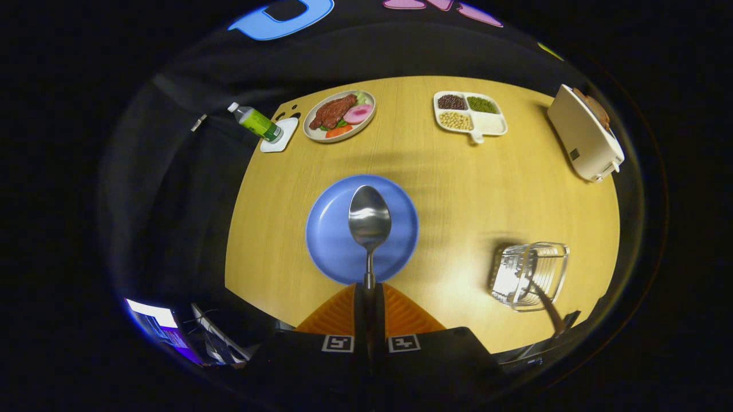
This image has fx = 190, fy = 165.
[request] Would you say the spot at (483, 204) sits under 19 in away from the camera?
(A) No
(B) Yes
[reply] (B) Yes
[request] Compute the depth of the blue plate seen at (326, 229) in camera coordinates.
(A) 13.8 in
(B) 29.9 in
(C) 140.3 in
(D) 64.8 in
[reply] (A) 13.8 in
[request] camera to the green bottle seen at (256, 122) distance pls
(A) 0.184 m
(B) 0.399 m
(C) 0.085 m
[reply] (B) 0.399 m
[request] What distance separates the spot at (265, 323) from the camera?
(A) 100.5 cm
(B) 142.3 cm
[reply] (A) 100.5 cm
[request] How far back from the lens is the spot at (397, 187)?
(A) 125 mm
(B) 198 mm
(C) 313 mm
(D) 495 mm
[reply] (C) 313 mm
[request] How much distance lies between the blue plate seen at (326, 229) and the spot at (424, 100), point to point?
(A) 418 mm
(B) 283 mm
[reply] (A) 418 mm
